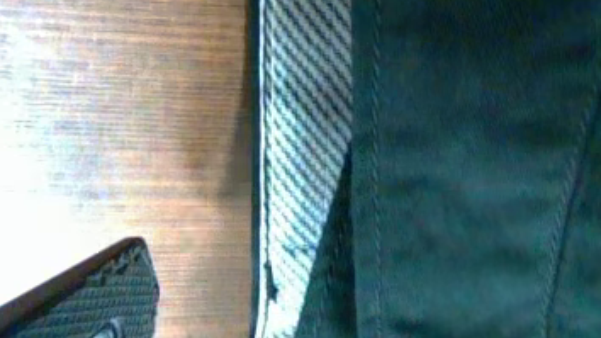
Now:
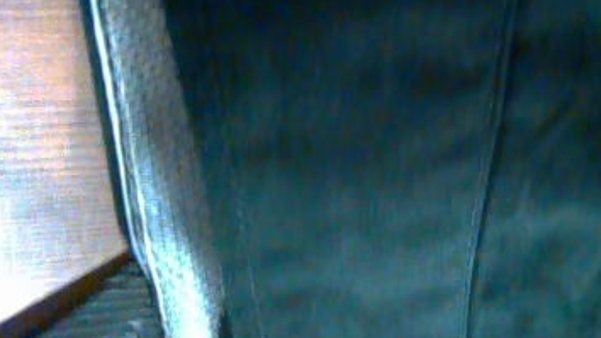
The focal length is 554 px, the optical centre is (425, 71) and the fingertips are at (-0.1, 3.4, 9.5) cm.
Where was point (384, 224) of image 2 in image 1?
[502, 117]
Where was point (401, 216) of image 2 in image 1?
[517, 112]
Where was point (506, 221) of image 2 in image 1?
out of view
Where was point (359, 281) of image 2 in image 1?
[468, 178]
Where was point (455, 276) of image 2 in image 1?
[557, 187]
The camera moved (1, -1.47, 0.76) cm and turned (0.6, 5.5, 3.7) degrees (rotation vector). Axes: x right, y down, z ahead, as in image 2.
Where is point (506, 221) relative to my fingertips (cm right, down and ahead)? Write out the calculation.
Match in image 1: out of view, so can't triangulate
Estimated depth ≈ 10.0 cm
Right of the camera = (x − centre x) × depth ÷ focal length = (506 − 425) × 10.0 ÷ 554 = 1.5 cm
Down from the camera = (y − centre y) × depth ÷ focal length = (221 − 71) × 10.0 ÷ 554 = 2.7 cm
From the fingertips = (right, down, depth) − fingertips = (1.5, 2.7, 10.0) − (-0.1, 3.4, 9.5) = (1.6, -0.7, 0.5) cm
Would the fingertips close on that exact spot? maybe
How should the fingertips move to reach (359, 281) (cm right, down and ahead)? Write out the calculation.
Match in image 1: (468, 178)
Lens distortion: small
Without the rotation = (468, 178) rotated by (-0.6, -5.5, -3.7) degrees = (422, 182)
Shift in y = 182 − 281 = -99 px
Pixels from centre = 182 − 71 = 111 px
Depth = (focal length × move down − pixels from centre × move ahead) ÷ shift = (554 × (-1.47) − 111 × 0.76) ÷ (-99) = (-814.38 − 84.36) ÷ (-99) = -898.74 ÷ (-99) = 9.1 cm
Right of the camera = (x − centre x) × depth ÷ focal length = (359 − 425) × 9.1 ÷ 554 = -1.1 cm
Down from the camera = (y − centre y) × depth ÷ focal length = (281 − 71) × 9.1 ÷ 554 = 3.4 cm
From the fingertips = (right, down, depth) − fingertips = (-1.1, 3.4, 9.1) − (-0.1, 3.4, 9.5) = (-1.0, 0.0, -0.4) cm
Would the fingertips close on that exact spot? yes
